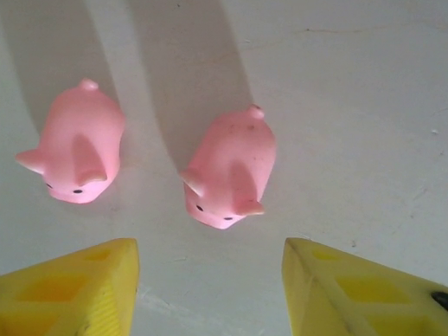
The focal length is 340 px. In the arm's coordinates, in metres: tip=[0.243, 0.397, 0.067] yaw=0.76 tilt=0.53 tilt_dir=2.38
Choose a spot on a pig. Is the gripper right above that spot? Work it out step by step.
Pig: at (230, 164)
Going straight down, the gripper lands at: (214, 230)
Gap right in the image ≈ 0.006 m
Gap up in the image ≈ 0.025 m
Image right, in the arm's axes = (cos(yaw), sin(yaw)) = (cos(0.76), sin(0.76)) = (0.725, 0.689)
Image up, in the arm's axes = (-sin(yaw), cos(yaw)) = (-0.689, 0.725)
Move = gap right × image right + gap up × image up = 0.006 × (0.725, 0.689) + 0.025 × (-0.689, 0.725) = (-0.013, 0.022) m
New position = tip + move = (0.243, 0.397) + (-0.013, 0.022) = (0.230, 0.419) m
Distance to move = √((-0.013)² + 0.022²) = 0.026 m
Lined up (within 0.02 m)? 0.026 ≥ 0.02, so no
